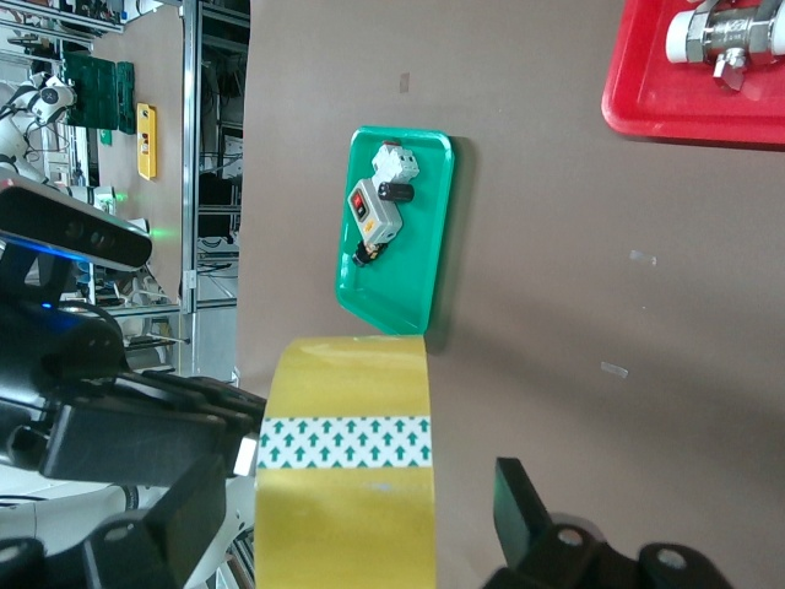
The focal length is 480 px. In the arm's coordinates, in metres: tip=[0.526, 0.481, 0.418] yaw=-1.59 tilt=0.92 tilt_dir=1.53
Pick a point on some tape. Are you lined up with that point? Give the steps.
Tape: at (348, 491)
Where the gripper would land if lowered vertically: (752, 329)
Offset right in the picture: about 0.026 m (measured in the arm's xy plane; from this camera angle, the point appears left of the landing spot)
Offset up in the picture: about 0.010 m (measured in the arm's xy plane; from this camera angle, the point appears below the landing spot)
Picture right, in the arm's axes = (cos(yaw), sin(yaw)) = (cos(-1.59), sin(-1.59)) = (-0.019, -1.000)
Picture up, in the arm's axes = (-sin(yaw), cos(yaw)) = (1.000, -0.019)
Move = offset right * picture right + offset up * picture up = 0.026 * (-0.019, -1.000) + 0.010 * (1.000, -0.019) = (0.010, -0.026) m
New position = tip + move = (0.526, 0.481) + (0.010, -0.026) = (0.536, 0.455) m
Length of the move = sqrt(0.010^2 + (-0.026)^2) = 0.028 m
Lined up (within 0.02 m)? 0.028 >= 0.02, so no
